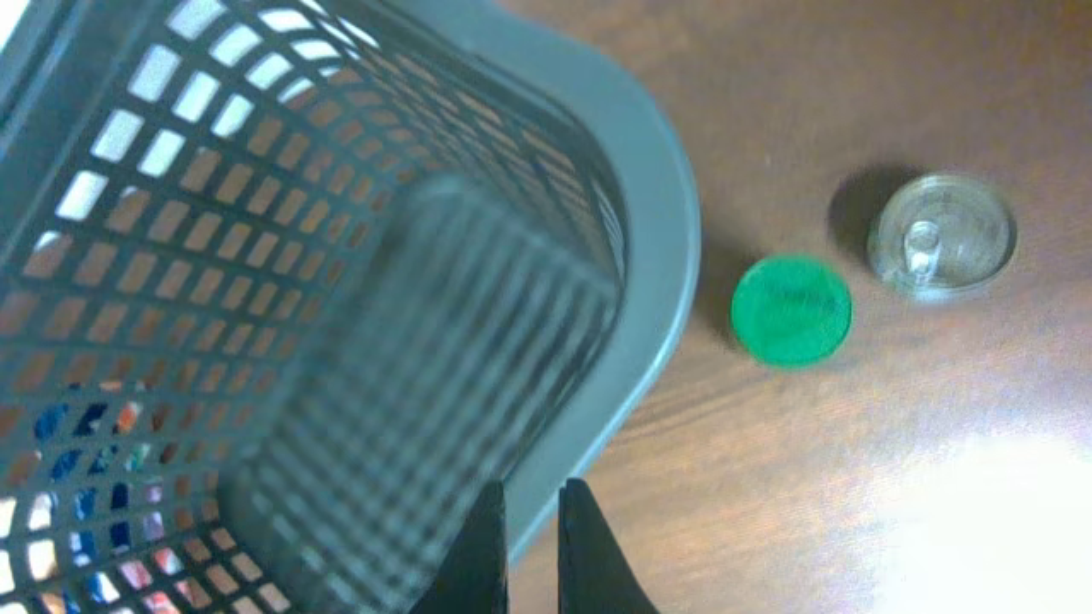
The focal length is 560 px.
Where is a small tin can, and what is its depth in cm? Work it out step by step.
Position in the image: (942, 239)
Edges: (914, 296), (972, 180)
Size in the image = √((972 - 914)² + (296 - 180)²) = 130 px
Real size ≈ 7.9 cm
Distance from the camera = focal length × real size / size in the image = 560 × 7.9 / 130 = 34.0 cm
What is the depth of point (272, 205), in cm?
37.3
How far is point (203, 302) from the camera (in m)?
0.374
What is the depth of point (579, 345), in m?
0.408
